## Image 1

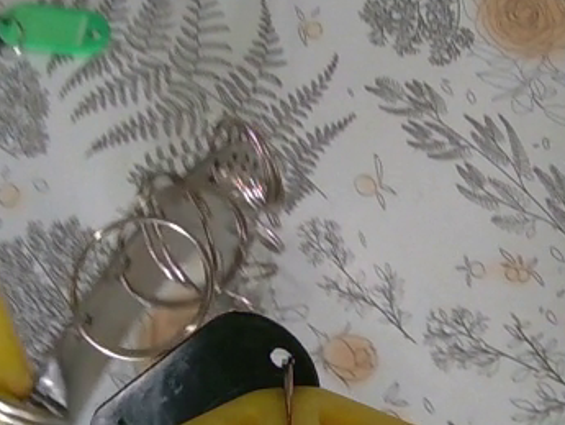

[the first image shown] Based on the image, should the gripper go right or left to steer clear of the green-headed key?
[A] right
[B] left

[A]

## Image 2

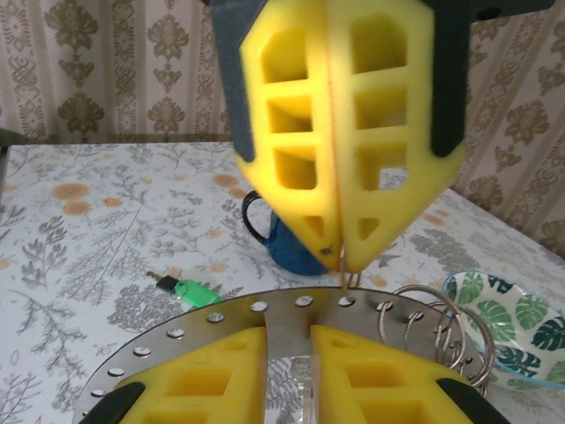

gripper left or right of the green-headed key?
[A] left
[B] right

[B]

